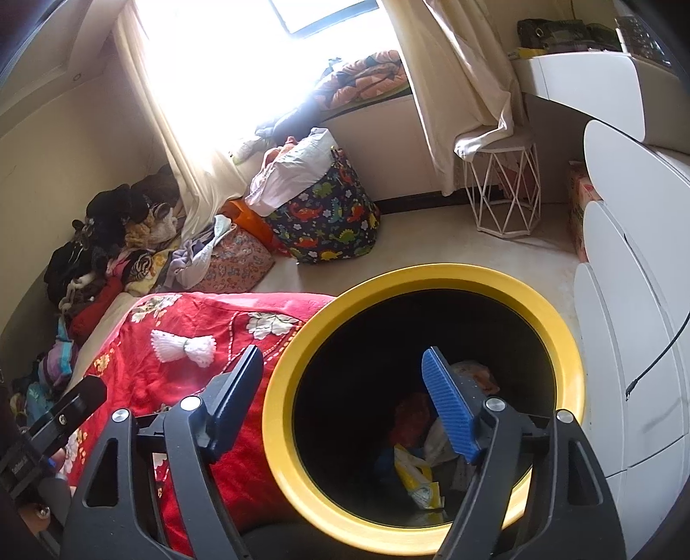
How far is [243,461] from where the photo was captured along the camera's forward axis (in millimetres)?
211

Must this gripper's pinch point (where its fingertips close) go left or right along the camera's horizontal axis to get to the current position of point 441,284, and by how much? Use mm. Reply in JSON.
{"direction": "right", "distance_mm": 104}

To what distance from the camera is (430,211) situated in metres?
1.359

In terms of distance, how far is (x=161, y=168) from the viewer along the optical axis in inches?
66.73

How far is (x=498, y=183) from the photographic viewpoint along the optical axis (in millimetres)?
1127

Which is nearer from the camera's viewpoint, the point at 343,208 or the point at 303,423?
the point at 303,423

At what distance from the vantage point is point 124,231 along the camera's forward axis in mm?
1294

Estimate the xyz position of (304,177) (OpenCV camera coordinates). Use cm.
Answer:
(-16.4, -44.5, 104.3)

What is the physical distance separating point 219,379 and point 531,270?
104.9 centimetres

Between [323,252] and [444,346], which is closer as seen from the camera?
[444,346]

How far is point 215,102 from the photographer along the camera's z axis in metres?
1.507

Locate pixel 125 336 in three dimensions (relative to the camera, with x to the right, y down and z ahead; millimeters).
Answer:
(-620, 152, 553)

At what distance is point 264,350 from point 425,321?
197 mm

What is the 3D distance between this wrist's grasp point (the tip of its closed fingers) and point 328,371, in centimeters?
16.1

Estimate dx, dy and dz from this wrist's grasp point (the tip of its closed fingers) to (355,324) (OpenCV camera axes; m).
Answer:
(0.013, 0.010, 0.165)

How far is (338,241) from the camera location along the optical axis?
1.244m

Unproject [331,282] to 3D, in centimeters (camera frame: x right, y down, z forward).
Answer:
(-5.5, -0.1, 126.7)

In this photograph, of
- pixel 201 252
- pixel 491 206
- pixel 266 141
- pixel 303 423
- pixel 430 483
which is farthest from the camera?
pixel 266 141

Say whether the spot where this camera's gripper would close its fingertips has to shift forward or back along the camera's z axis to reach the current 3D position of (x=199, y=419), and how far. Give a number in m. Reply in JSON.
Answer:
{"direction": "back", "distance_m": 0.062}

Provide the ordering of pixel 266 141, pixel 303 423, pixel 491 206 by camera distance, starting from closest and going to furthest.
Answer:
1. pixel 303 423
2. pixel 491 206
3. pixel 266 141

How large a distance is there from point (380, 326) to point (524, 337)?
0.162 m

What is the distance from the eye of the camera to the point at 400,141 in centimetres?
117.5

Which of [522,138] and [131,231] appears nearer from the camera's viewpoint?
[522,138]

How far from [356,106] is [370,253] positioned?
0.779m

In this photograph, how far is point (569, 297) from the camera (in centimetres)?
65.0

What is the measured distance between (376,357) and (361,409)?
0.076 m

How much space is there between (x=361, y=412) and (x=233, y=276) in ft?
4.249
